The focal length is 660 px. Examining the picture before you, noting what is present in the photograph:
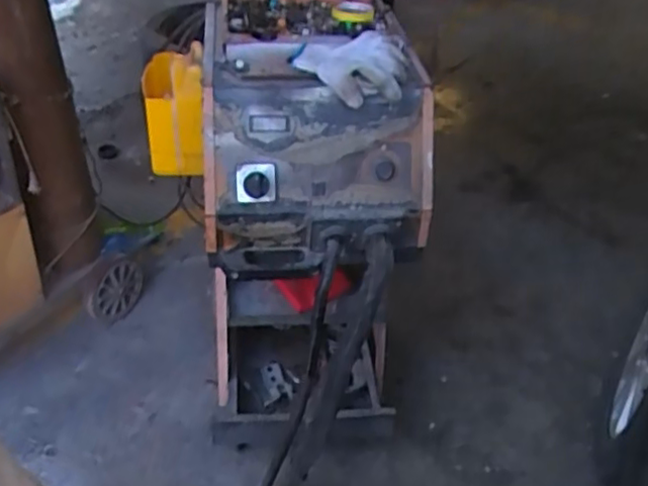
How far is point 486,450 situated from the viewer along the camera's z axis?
4.962ft

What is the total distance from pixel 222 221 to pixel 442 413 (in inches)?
32.46

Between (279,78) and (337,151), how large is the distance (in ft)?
0.490

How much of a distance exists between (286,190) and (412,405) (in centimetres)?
78.1

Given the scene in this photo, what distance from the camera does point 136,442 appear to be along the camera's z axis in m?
1.505

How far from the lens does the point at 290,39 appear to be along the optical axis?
1.102 m

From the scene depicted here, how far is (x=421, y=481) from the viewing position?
1457 mm

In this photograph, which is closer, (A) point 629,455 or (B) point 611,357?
(A) point 629,455

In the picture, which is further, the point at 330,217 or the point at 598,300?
the point at 598,300

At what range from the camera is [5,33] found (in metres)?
1.234

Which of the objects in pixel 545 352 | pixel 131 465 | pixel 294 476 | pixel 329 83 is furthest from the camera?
pixel 545 352

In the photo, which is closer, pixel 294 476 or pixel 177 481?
pixel 294 476

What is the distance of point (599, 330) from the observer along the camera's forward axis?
181.0 centimetres

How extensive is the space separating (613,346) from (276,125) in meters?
1.213

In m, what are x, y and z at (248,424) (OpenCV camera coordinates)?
(-0.158, 0.376, 1.393)

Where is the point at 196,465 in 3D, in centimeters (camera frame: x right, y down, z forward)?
(-28.5, 49.5, 150.0)

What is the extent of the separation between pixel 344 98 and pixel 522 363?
3.052 feet

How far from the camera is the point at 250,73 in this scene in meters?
1.029

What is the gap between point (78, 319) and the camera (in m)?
1.688

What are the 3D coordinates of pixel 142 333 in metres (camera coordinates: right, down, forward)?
(-0.459, 0.228, 1.673)

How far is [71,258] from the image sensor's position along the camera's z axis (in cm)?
166.4

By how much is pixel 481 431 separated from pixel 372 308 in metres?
0.611

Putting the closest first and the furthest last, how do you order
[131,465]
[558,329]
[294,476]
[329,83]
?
[329,83]
[294,476]
[131,465]
[558,329]
